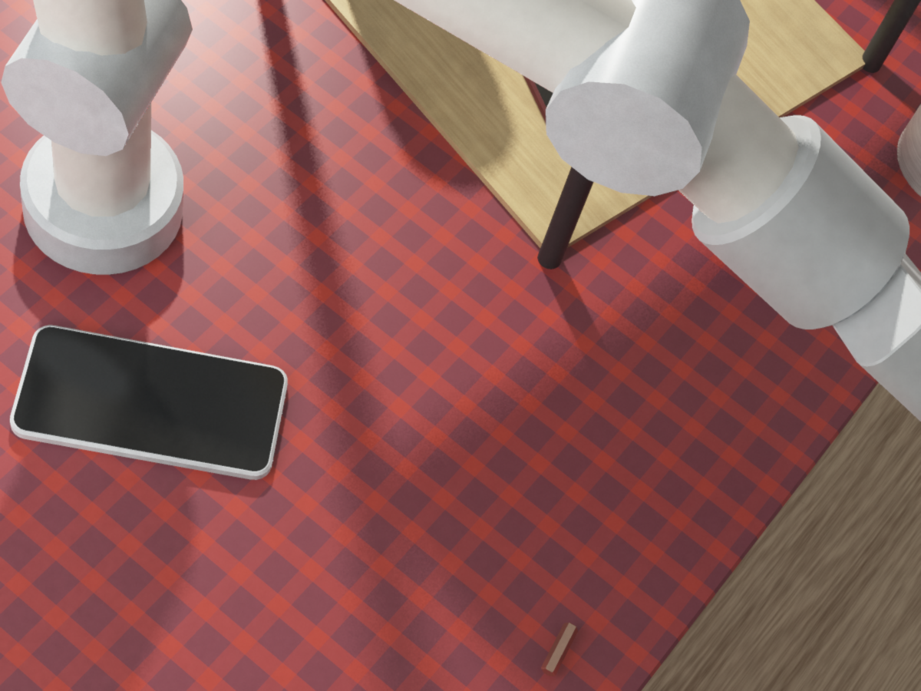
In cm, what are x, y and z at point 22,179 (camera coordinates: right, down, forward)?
(-24.9, -9.4, 98.0)

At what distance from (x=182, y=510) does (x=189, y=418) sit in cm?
5.2

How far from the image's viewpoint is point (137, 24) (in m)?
0.854

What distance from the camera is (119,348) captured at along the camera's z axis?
3.168 ft

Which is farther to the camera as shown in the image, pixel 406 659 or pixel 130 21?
pixel 406 659

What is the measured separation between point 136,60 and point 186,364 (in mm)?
185

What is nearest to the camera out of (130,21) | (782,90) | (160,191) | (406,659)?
(130,21)

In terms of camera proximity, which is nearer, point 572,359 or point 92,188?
point 92,188

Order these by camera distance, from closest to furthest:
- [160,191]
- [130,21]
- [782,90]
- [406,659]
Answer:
[130,21]
[406,659]
[160,191]
[782,90]

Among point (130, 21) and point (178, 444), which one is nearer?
point (130, 21)

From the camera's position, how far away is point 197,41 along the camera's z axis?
1088 mm

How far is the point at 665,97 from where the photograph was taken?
27.77 inches

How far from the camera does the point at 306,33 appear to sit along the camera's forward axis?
110.5 cm

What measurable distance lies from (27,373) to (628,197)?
0.382 metres

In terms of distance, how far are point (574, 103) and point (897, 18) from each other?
0.472 m

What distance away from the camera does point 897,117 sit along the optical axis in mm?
1152

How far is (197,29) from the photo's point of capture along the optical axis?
109.2cm

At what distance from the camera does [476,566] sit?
3.104ft

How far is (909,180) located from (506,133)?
267 millimetres

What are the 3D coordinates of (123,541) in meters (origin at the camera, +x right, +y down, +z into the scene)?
(-0.179, 0.104, 0.920)

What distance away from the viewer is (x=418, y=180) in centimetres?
106.4

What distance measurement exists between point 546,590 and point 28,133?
0.412 metres

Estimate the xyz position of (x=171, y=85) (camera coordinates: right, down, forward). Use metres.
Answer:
(-0.179, -0.161, 1.068)
